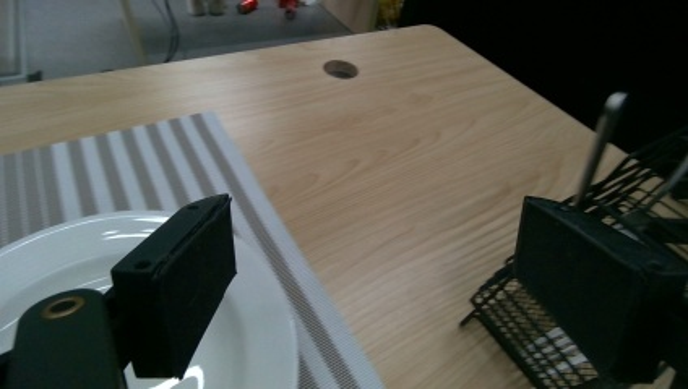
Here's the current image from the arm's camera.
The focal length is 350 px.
depth of pixel (268, 153) (cm):
36
pixel (623, 350) observed depth (cm):
6
pixel (607, 339) depth (cm):
7
d(pixel (268, 153), pixel (601, 300)) (cm):
32
distance camera to pixel (323, 318) (cm):
25
pixel (279, 18) range from camera (cm):
209
est. distance pixel (623, 350) to pixel (469, 214) (cm):
28
pixel (469, 214) depth (from camera) (cm):
34
